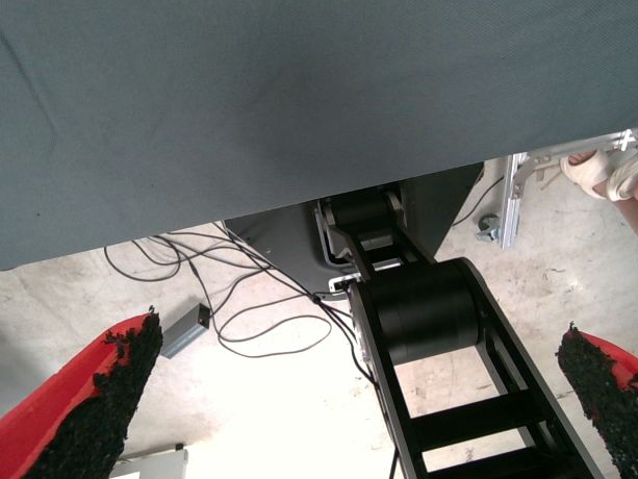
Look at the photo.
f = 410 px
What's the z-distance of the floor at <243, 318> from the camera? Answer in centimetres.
Close to 155.6cm.

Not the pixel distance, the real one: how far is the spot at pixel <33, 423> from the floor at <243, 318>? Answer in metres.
Approximately 1.540m.

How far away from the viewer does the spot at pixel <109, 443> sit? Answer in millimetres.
Somewhere near 74mm.

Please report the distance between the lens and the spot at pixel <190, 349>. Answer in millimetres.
1608mm, roughly.

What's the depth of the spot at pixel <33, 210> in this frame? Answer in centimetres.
Roughly 22.8cm from the viewpoint.

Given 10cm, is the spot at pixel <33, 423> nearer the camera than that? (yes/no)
Yes

